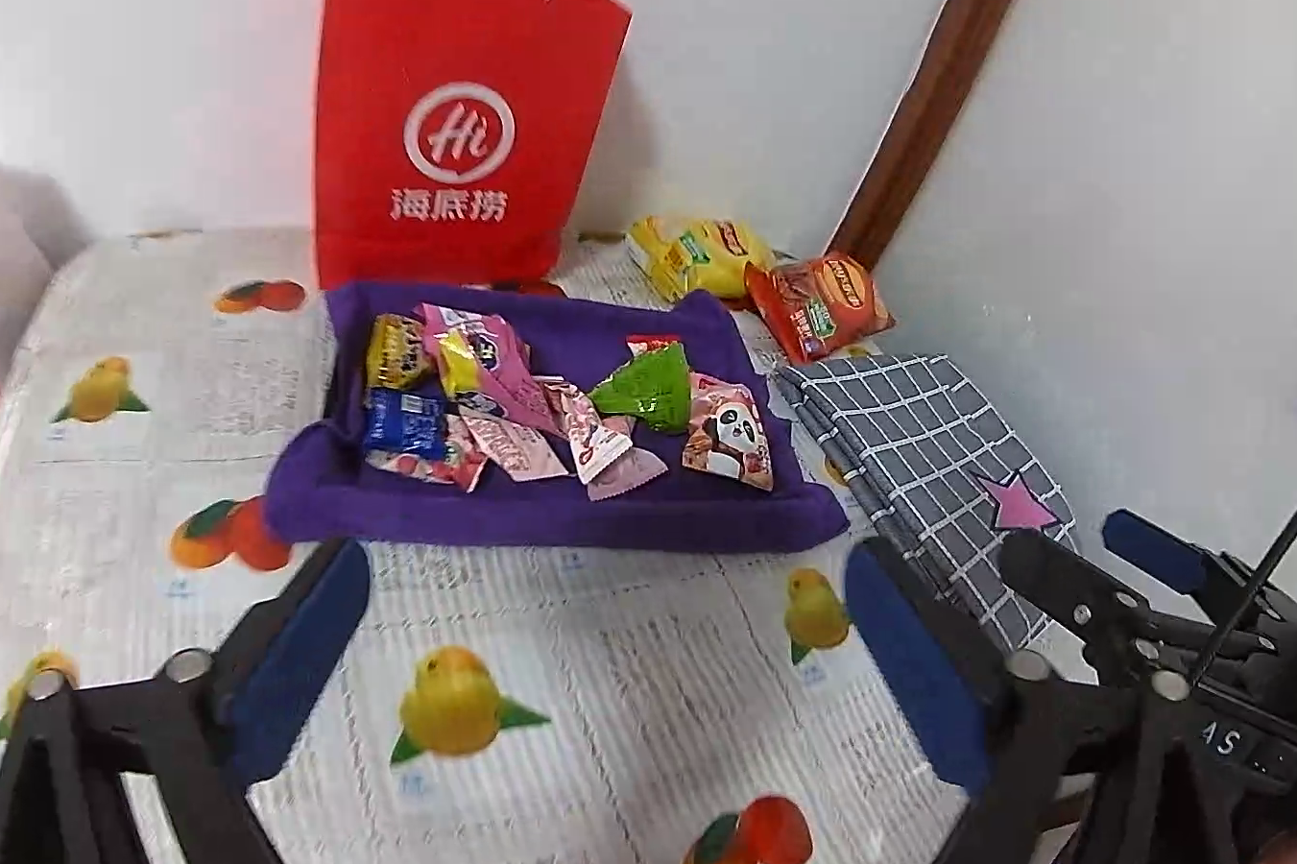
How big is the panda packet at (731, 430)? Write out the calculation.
Real span: about 6.6 cm
Edges: (727, 478), (735, 385)
Apparent span = sqrt((735 - 727)^2 + (478 - 385)^2) = 93 px
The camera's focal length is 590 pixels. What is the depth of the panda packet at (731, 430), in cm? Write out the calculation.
Distance = focal length * real span / apparent span = 590 * 6.6 / 93 = 41.9 cm
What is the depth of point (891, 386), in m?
0.549
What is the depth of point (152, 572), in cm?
25.2
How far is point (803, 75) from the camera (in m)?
0.595
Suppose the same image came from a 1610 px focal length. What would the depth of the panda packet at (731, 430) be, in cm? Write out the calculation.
Distance = focal length * real span / apparent span = 1610 * 6.6 / 93 = 114.3 cm
